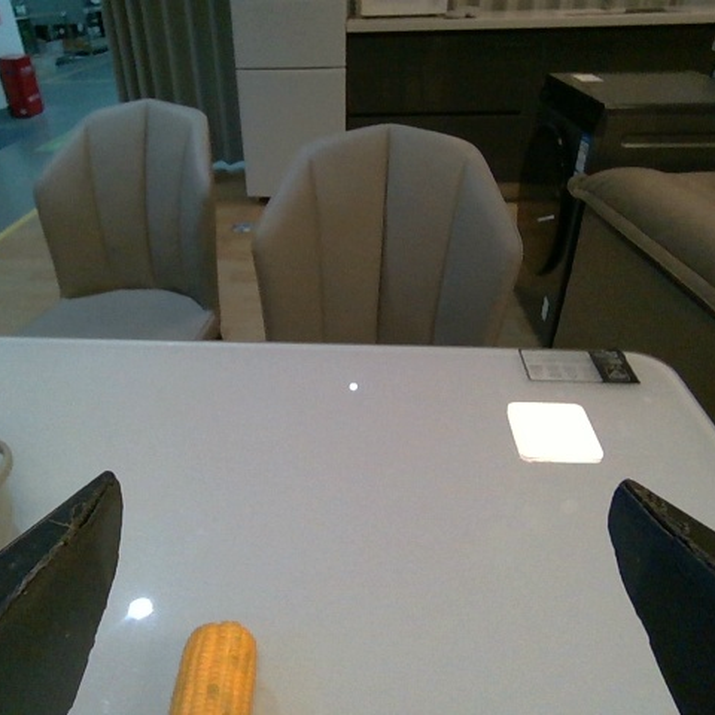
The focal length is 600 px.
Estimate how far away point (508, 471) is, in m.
0.624
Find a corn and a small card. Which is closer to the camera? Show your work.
Corn: pixel (215, 672), depth ≈ 37.6 cm
Small card: pixel (581, 367), depth ≈ 78.1 cm
Comparison: 37.6 < 78.1
Answer: corn
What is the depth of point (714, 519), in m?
0.562
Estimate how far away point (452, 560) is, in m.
0.524
